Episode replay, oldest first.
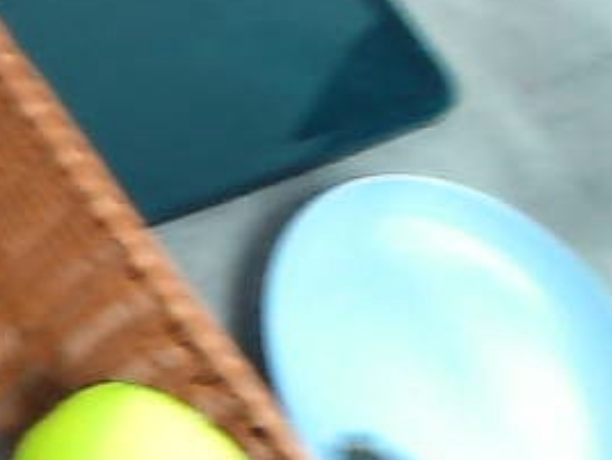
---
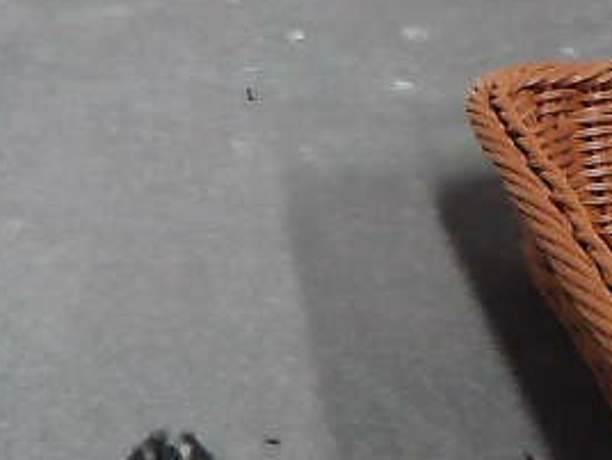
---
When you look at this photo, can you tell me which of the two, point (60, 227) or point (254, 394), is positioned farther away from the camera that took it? Point (60, 227).
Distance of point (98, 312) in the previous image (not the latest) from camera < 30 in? Yes.
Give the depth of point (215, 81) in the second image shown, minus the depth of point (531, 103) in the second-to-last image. -3.6 in.
